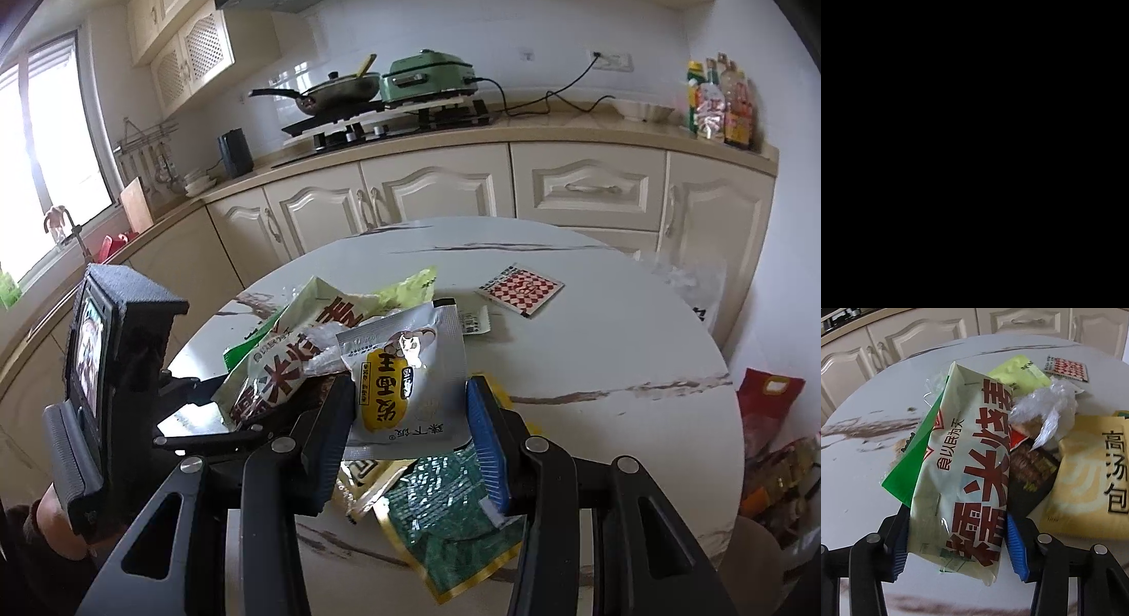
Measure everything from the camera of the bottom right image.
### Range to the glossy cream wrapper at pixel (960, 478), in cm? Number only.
10.8

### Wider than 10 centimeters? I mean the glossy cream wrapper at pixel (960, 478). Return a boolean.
false

